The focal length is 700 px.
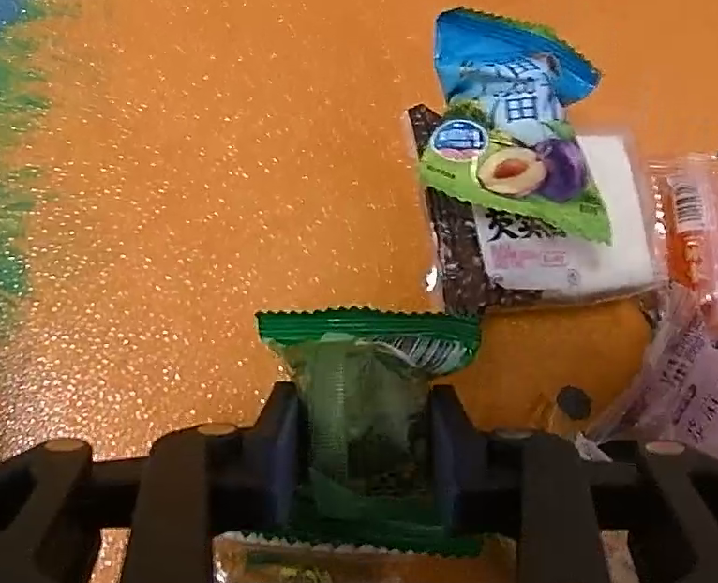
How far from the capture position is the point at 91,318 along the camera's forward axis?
0.188m

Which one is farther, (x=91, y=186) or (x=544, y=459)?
(x=91, y=186)

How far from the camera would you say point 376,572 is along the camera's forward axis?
0.563 feet

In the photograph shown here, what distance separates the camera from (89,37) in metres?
0.209

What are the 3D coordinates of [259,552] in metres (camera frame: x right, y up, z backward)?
(-0.024, -0.065, -0.163)

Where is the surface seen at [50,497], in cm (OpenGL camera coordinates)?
(-4.0, -2.7, -8.2)

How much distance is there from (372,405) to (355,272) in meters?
0.070

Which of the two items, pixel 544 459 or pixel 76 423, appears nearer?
pixel 544 459

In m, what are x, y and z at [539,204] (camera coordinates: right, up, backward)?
(0.044, 0.021, -0.165)

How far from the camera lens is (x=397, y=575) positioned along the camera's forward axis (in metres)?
0.177

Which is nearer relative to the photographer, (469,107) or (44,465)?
(44,465)

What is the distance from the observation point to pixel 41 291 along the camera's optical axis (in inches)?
7.39

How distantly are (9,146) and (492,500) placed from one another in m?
0.176

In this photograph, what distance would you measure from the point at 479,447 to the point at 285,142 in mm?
128

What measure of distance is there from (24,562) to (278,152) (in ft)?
0.529

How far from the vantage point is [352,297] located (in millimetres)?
202

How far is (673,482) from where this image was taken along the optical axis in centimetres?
8.6

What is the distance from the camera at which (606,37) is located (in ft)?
0.795

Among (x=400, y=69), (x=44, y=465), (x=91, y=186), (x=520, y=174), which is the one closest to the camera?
(x=44, y=465)

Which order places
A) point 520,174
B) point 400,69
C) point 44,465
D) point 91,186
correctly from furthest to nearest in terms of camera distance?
1. point 400,69
2. point 91,186
3. point 520,174
4. point 44,465

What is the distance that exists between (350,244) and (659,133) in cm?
12.4

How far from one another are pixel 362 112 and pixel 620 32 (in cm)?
11.3

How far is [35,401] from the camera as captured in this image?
180 millimetres
